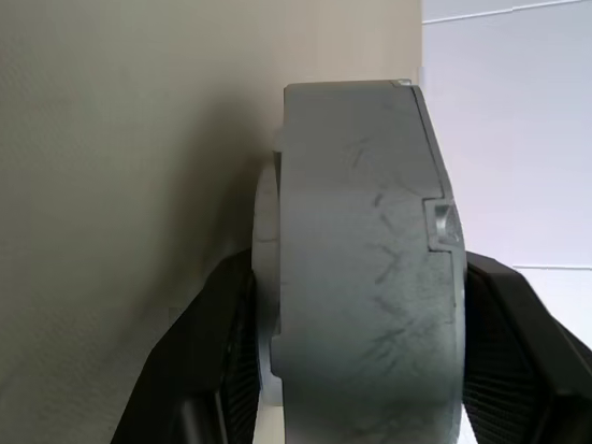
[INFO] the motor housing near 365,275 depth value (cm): 6.8
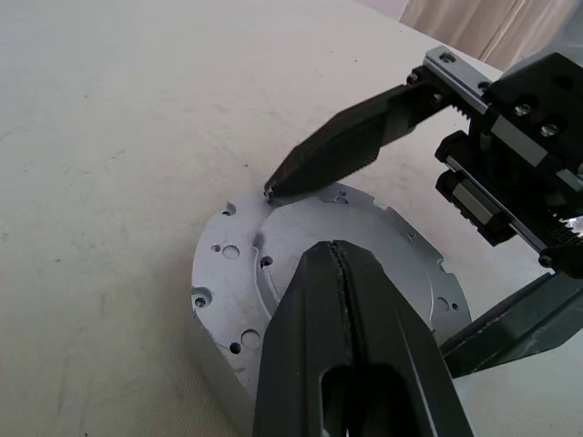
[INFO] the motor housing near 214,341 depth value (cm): 8.8
